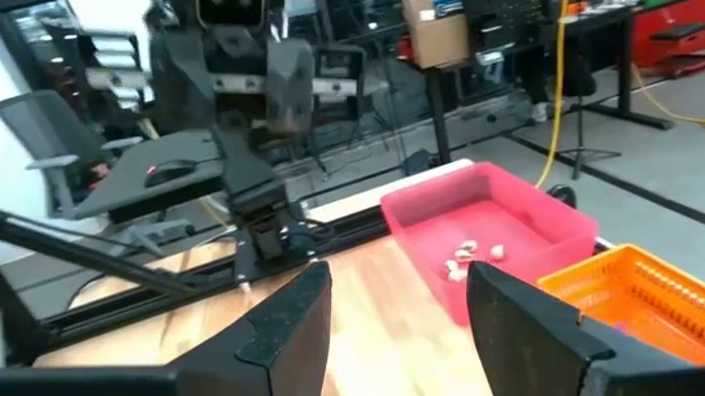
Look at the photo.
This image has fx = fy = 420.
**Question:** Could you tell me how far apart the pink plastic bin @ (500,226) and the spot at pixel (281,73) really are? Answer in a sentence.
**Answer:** The Euclidean distance from the pink plastic bin @ (500,226) to the spot at pixel (281,73) measures 0.44 meters.

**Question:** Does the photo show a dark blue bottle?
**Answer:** No.

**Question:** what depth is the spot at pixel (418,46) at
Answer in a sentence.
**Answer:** The range from the camera to the spot at pixel (418,46) is 2.24 meters.

